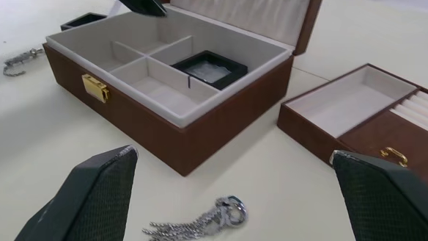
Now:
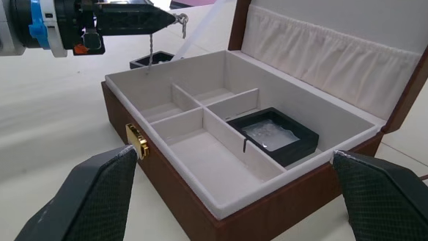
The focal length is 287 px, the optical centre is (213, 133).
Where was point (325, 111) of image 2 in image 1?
[249, 45]
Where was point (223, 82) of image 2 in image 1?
[158, 35]
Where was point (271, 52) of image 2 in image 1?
[198, 2]
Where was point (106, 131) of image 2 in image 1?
[57, 91]
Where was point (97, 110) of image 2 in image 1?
[40, 75]
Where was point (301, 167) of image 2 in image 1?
[236, 84]
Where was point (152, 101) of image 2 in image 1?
[95, 58]
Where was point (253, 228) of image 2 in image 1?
[207, 135]
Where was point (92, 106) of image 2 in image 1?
[34, 73]
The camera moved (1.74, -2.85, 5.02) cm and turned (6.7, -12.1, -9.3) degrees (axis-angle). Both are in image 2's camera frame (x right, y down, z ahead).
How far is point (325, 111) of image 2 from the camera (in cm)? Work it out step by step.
In image 1: (249, 45)
Lens distortion: small
Corrected for the turn = (249, 45) rotated by (-6.7, 12.1, 9.3) degrees = (323, 89)
Disparity in y = 89 - 111 = -22 px
Pixels from centre = 89 - 133 = -44 px
Depth = (focal length × move down - pixels from centre × move ahead) / disparity = (287 × (-2.85) - (-44) × 5.02) / (-22) = (-817.95 - (-220.88)) / (-22) = -597.07 / (-22) = 27.1 cm
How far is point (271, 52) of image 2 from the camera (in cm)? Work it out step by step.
In image 1: (198, 2)
Lens distortion: small
Corrected for the turn = (198, 2) rotated by (-6.7, 12.1, 9.3) degrees = (276, 43)
Disparity in y = 43 - 52 = -9 px, too small to triangulate
Depth ≈ 34.6 cm
